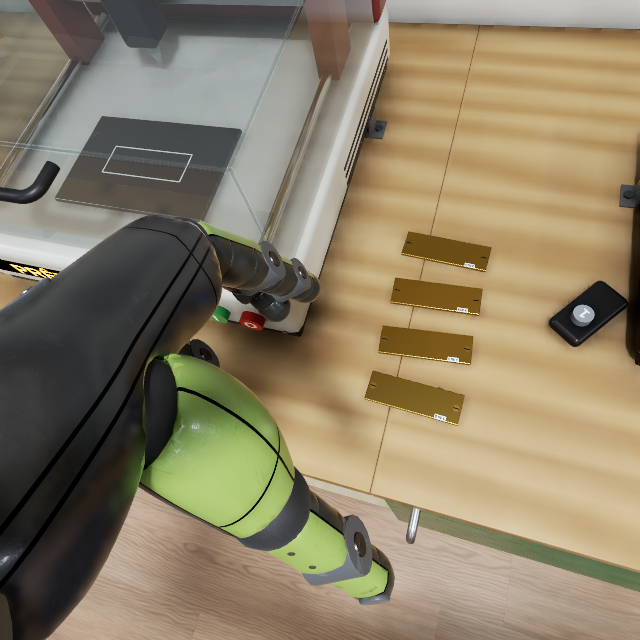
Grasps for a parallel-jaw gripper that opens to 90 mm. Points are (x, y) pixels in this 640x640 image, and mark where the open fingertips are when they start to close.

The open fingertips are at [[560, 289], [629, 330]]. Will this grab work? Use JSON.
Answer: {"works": true}

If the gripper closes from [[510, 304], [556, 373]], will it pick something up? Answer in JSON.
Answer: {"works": false, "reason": "misses"}

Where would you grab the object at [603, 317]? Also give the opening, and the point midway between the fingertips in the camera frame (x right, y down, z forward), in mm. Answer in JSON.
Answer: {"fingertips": [[563, 293], [612, 336]], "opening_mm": 58, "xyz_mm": [255, -5, 469]}

